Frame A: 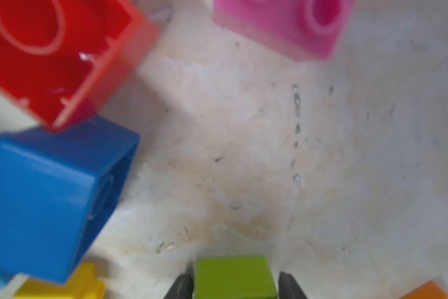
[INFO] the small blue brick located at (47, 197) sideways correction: 41 millimetres left
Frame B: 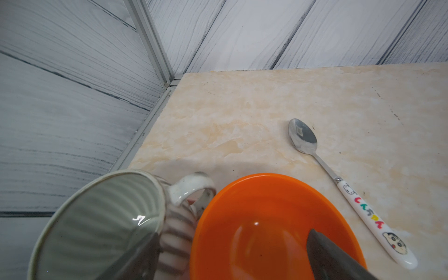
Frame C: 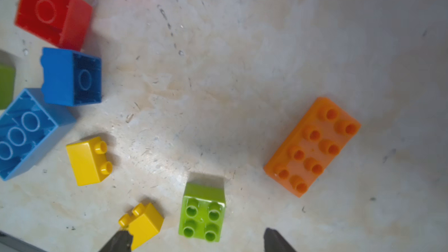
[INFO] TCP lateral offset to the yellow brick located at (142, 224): 44 millimetres left
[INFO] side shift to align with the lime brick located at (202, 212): 2 millimetres right
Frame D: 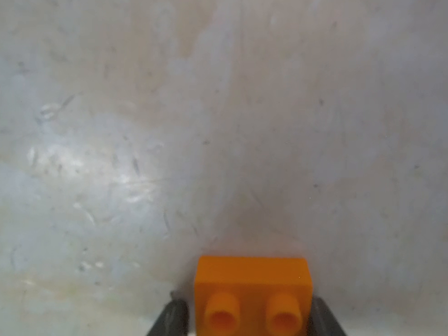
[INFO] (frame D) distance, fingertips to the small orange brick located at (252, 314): 16 millimetres
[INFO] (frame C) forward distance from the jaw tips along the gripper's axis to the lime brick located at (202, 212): 34 millimetres
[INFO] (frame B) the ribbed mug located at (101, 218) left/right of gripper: left
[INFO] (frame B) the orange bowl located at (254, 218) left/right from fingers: 25 millimetres right
